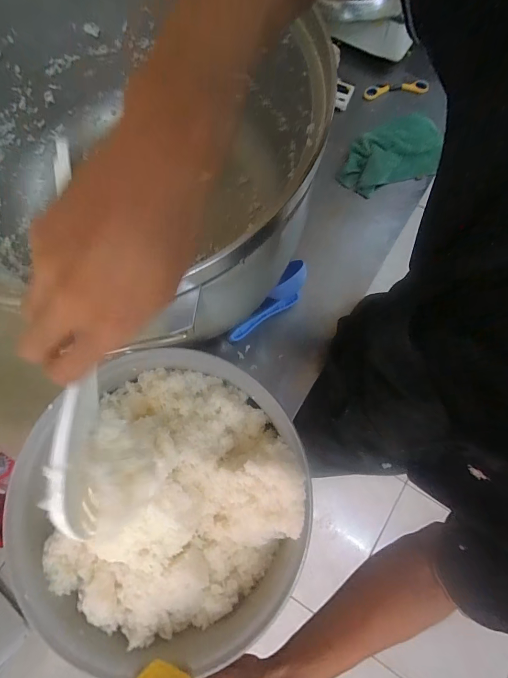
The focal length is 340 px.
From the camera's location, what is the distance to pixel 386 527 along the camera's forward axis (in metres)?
1.396

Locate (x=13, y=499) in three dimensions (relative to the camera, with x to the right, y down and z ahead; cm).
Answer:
(-30.0, 20.1, 42.0)

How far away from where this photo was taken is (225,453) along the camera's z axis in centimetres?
43.3

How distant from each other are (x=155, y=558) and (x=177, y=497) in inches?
2.80

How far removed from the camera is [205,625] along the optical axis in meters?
0.400

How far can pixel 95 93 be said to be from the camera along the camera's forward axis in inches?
21.09

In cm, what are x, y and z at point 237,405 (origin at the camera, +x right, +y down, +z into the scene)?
(-2.2, 8.9, 45.2)

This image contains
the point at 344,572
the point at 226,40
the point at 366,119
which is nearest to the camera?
the point at 226,40

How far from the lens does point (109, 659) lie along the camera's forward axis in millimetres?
357

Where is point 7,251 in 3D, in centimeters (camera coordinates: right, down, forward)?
(-33.6, -11.9, 45.9)

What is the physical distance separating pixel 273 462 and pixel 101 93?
615mm

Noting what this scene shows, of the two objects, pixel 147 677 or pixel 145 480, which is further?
pixel 147 677

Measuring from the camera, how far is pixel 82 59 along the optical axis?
498mm

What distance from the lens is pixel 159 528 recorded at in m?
0.372

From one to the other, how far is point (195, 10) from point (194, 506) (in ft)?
2.161

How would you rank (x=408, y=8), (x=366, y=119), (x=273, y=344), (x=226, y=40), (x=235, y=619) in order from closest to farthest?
(x=408, y=8) < (x=235, y=619) < (x=226, y=40) < (x=273, y=344) < (x=366, y=119)

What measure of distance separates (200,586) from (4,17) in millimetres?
740

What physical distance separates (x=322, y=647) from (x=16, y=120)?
79.3 cm

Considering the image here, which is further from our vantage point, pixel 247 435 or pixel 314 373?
pixel 314 373

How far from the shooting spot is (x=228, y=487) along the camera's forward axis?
400 millimetres

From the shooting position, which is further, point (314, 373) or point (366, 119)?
point (366, 119)

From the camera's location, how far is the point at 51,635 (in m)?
0.360

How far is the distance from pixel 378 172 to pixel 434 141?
0.522 ft
